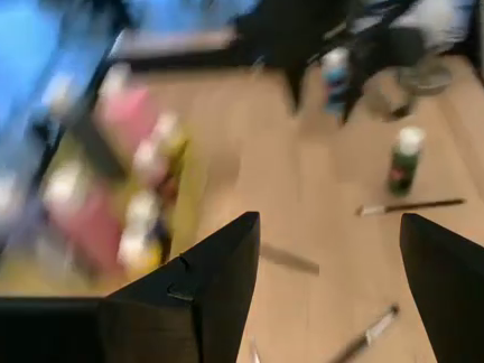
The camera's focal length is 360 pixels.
With respect to the gripper, is the paintbrush at [365, 211] located on the left or on the right? Tell me briefly. Measured against the claw, the paintbrush at [365, 211] lies right.
What distance along the pointing axis separates the jaws from the paintbrush at [365, 211]? Use a full sentence. The remaining forward travel before the fingers are even with the paintbrush at [365, 211] is 33.2 cm.
Left/right offset of the pink bottle at [76, 199] with respect to the end effector? Use a full sentence. Seen from the wrist camera, the pink bottle at [76, 199] is offset from the fingertips by 21.0 cm left.
How far into the scene is the pink bottle at [76, 199], counting from the camera? Use a full sentence. The depth at the pink bottle at [76, 199] is 32.7 cm.
